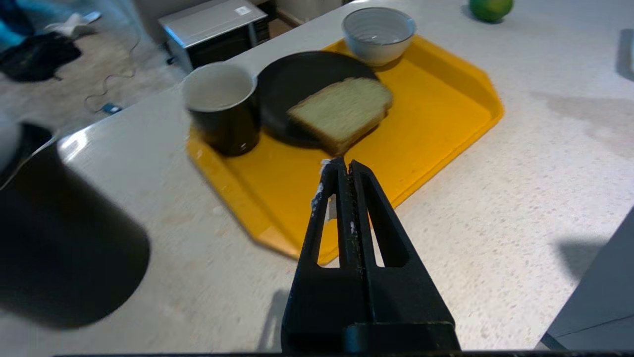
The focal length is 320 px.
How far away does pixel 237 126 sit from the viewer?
0.396 metres

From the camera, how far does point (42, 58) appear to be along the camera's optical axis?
2128 millimetres

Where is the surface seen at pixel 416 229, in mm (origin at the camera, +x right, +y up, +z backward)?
(117, -55, -380)

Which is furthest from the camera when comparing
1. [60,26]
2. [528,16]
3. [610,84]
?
[60,26]

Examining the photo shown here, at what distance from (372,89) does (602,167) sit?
32.8 centimetres

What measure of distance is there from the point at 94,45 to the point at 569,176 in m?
2.820

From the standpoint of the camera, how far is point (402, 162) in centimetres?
43.8

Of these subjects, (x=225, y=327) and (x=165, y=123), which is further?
(x=165, y=123)

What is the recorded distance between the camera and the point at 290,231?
0.376 meters

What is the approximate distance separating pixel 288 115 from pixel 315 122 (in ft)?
0.160

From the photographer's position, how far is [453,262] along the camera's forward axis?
1.167ft

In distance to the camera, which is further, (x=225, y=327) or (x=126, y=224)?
(x=126, y=224)

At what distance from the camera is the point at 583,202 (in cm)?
39.9

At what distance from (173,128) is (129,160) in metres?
0.077

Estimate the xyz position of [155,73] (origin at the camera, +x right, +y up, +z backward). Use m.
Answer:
(-1.046, 0.707, -2.056)

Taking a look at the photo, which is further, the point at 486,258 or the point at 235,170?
the point at 235,170

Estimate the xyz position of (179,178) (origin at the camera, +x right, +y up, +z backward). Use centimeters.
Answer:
(-17.5, 0.6, -40.7)

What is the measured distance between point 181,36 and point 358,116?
169.8 cm

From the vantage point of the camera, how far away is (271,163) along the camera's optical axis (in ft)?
1.435

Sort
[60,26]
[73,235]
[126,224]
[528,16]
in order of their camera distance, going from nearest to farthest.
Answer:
[73,235] < [126,224] < [528,16] < [60,26]

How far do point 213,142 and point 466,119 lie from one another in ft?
1.219

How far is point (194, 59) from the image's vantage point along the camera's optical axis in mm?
1764

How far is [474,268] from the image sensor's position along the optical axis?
350 millimetres
